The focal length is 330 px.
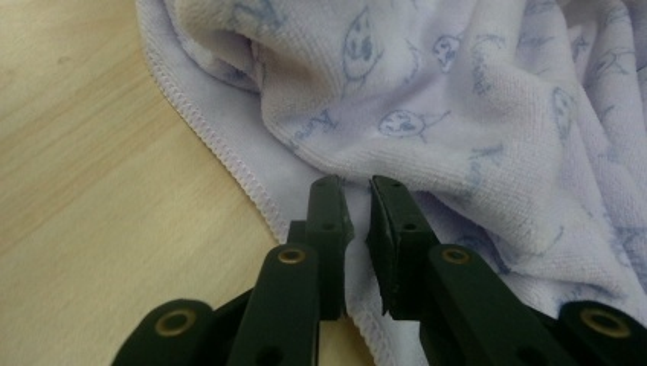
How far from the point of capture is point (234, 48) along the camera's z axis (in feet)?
0.32

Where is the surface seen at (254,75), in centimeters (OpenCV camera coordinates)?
(-2.3, -3.5, 10.7)

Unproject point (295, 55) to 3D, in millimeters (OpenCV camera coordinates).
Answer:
(-8, -35, 91)

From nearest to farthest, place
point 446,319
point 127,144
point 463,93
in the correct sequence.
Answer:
point 446,319 → point 127,144 → point 463,93

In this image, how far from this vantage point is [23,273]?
0.09 m

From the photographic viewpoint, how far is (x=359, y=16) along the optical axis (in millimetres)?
96

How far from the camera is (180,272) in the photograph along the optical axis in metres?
0.10

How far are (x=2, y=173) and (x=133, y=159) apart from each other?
3.3cm

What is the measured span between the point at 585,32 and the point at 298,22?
20.5cm

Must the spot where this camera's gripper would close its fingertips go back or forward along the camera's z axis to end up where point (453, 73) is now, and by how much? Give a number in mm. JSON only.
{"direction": "forward", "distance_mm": 29}

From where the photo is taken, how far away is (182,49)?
10.9 centimetres

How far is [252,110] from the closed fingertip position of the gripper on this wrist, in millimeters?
47

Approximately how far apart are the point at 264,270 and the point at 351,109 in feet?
0.22

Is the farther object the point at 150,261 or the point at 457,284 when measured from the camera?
the point at 150,261

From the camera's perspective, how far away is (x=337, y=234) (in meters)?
0.07

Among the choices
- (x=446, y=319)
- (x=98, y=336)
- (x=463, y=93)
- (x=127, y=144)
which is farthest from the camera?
(x=463, y=93)

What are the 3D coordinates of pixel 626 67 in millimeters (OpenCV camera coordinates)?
(168, -64, 183)

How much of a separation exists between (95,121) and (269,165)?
2.40 inches

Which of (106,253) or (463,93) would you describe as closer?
(106,253)

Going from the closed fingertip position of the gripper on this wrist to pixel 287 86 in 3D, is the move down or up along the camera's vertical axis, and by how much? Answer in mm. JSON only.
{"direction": "up", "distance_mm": 37}

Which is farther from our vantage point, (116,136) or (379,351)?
(116,136)

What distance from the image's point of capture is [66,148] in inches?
4.03

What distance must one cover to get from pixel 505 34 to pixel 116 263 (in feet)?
0.58

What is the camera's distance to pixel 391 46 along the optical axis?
0.12 metres

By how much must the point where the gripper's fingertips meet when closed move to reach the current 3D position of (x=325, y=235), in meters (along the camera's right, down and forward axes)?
(-0.009, 0.004, -0.039)

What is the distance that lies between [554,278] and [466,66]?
0.09 metres

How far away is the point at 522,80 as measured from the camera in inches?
4.70
